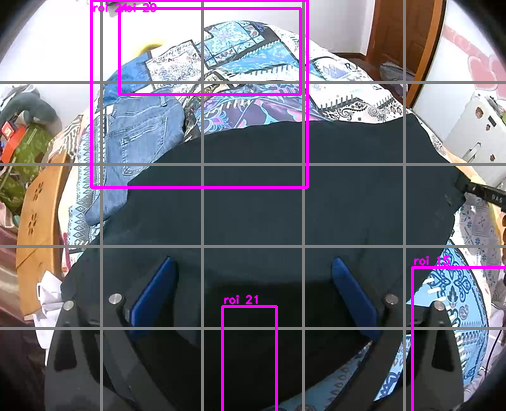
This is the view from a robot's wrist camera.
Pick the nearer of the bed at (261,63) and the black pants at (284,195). the black pants
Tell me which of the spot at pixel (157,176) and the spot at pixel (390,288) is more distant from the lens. the spot at pixel (157,176)
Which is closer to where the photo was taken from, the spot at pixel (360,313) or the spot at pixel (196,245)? the spot at pixel (360,313)
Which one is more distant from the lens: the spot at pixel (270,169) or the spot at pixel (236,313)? the spot at pixel (270,169)
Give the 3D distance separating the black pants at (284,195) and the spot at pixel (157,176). 0.129 m
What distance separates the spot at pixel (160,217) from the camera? 0.148 m
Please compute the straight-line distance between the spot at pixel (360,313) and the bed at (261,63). 0.388 m
